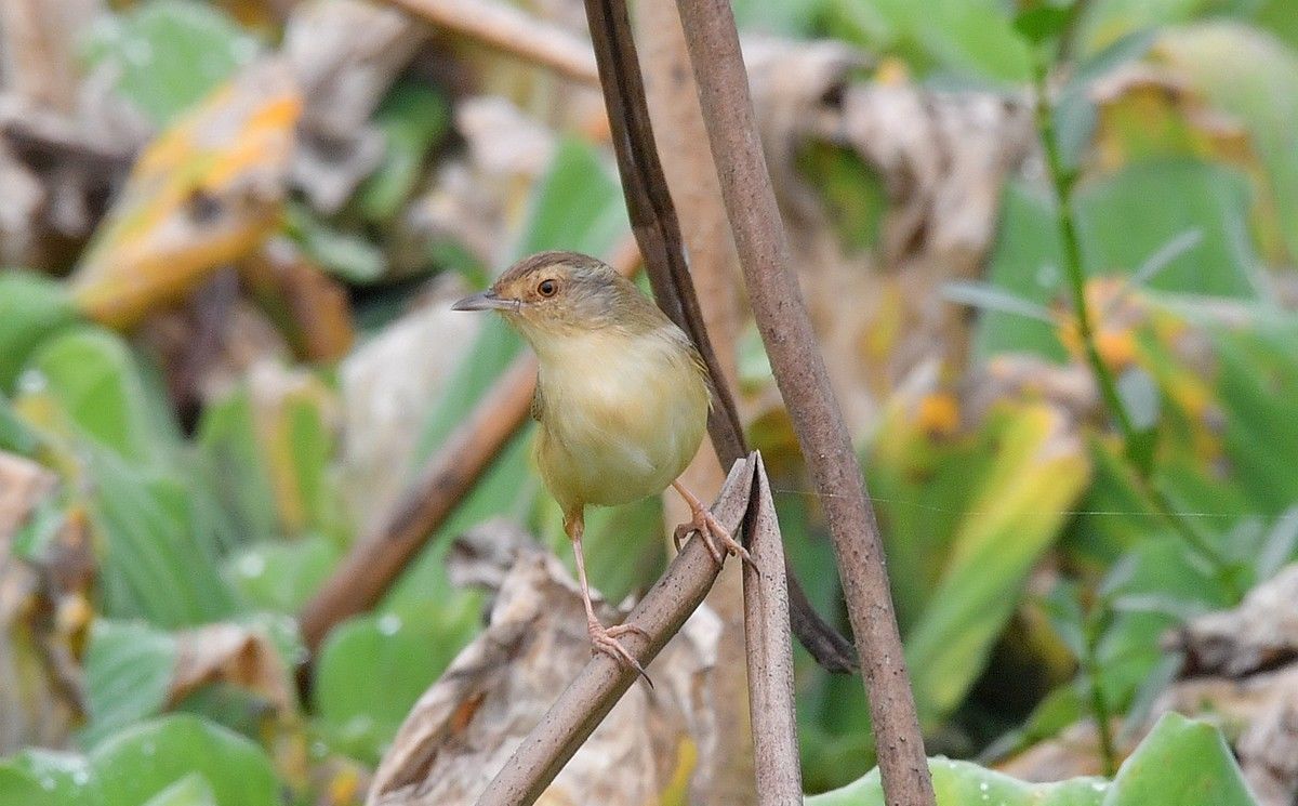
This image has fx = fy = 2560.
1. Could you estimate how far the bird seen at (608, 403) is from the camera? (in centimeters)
49.2 cm
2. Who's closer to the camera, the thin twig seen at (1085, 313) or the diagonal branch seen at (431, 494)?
the thin twig
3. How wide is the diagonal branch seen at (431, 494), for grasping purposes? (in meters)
0.014 m
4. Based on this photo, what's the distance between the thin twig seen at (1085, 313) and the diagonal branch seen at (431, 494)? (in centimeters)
21.7 cm
